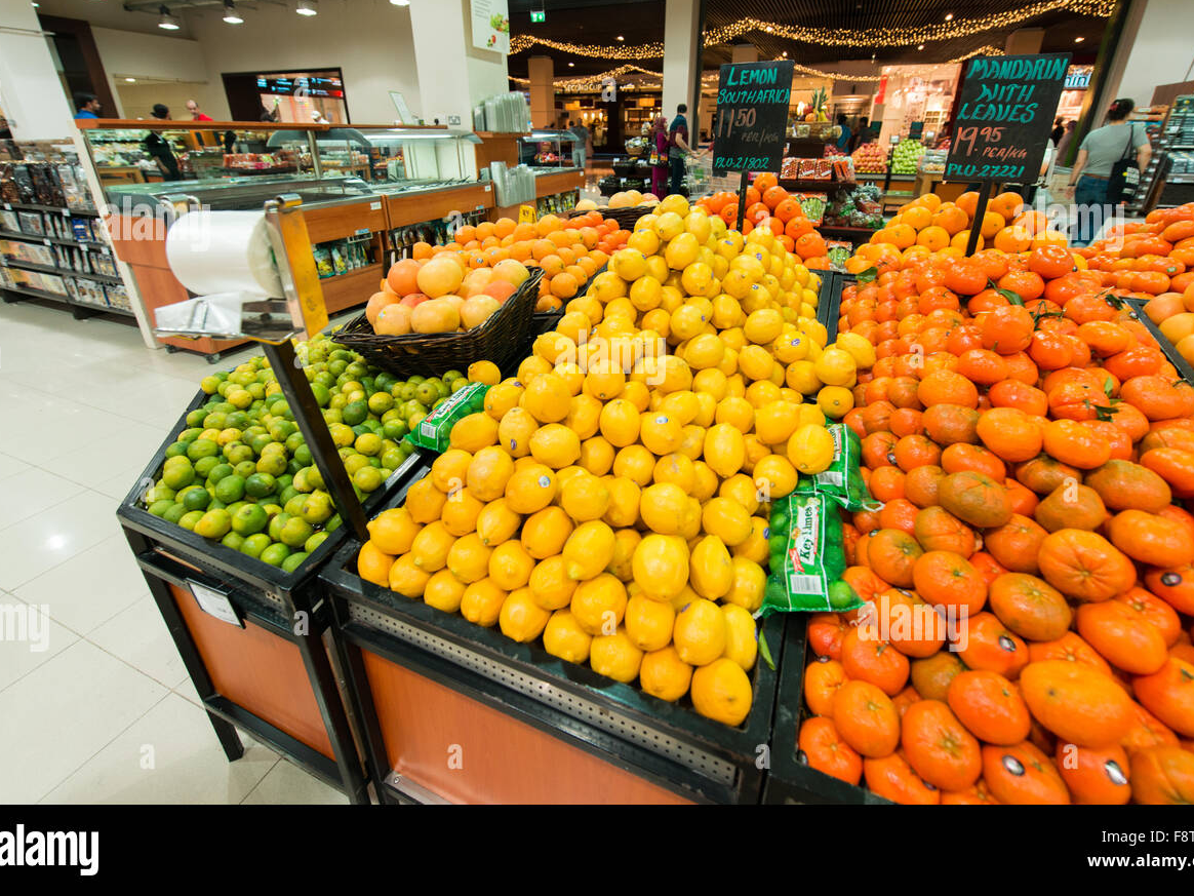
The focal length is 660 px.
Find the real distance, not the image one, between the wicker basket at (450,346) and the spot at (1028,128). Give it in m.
1.59 m.

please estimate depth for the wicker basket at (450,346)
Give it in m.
1.44 m.

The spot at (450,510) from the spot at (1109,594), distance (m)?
1.01 m.

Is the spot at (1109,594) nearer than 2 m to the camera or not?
Yep.

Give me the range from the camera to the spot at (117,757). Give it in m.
1.58 m.

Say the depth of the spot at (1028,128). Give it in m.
1.74 m.

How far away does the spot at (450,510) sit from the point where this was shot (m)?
1.13 m.

